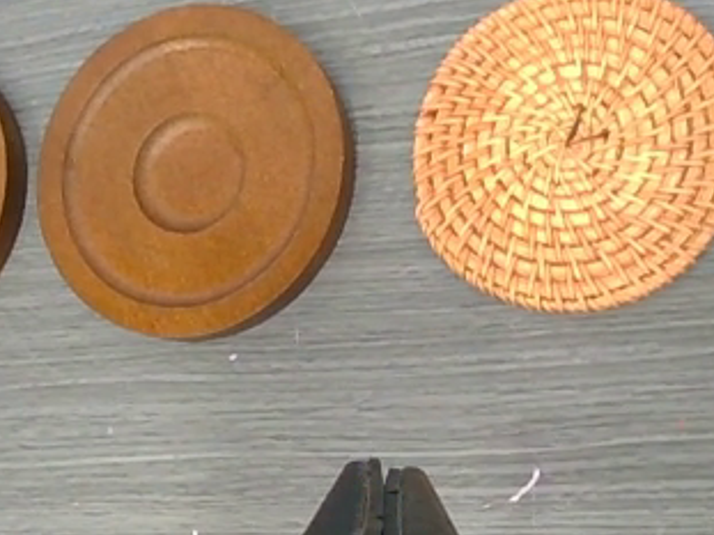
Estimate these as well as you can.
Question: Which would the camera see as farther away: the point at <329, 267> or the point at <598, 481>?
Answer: The point at <329, 267>, it's more distant.

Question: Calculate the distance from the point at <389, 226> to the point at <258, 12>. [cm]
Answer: roughly 8.9 centimeters

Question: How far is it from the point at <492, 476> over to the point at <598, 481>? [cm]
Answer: roughly 3.0 centimeters

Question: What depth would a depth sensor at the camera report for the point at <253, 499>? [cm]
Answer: 28.0 centimeters or so.

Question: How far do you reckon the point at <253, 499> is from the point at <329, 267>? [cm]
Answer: About 7.7 centimeters apart.

